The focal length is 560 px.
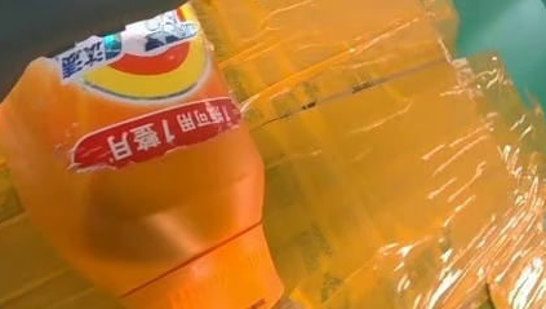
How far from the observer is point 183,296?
19.4cm

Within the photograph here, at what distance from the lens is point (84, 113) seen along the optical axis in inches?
7.62

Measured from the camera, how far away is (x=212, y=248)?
0.197 meters

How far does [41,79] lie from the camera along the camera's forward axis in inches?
7.74

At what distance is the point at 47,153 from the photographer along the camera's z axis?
0.194 metres
